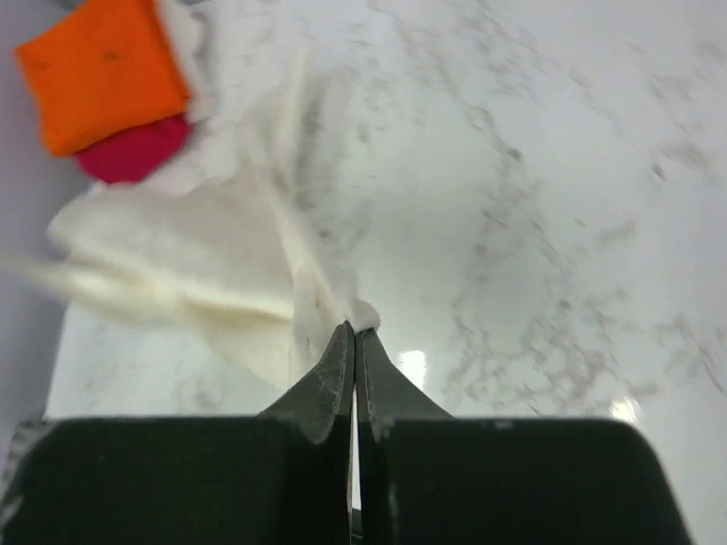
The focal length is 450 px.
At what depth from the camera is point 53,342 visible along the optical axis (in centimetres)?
76.9

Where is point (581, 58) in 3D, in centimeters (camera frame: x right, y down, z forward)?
(22.5, -22.1, 45.1)

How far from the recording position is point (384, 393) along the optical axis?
8.8 cm

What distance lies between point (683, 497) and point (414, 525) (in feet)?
1.47

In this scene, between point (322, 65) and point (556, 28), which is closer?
point (556, 28)

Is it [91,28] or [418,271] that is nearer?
[418,271]

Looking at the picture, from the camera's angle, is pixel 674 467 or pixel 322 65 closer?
pixel 674 467

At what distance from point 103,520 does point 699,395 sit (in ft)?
1.49

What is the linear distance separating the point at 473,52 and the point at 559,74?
101mm

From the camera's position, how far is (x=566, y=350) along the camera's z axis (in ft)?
1.34

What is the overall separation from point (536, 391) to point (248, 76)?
566 mm

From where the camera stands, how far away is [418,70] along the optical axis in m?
0.53

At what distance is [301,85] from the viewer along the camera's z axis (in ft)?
1.94

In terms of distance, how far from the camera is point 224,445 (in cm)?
3.2

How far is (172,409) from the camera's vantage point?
0.59 metres

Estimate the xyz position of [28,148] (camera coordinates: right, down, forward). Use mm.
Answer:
(-543, -205, 717)

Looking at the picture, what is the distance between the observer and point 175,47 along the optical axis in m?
0.64
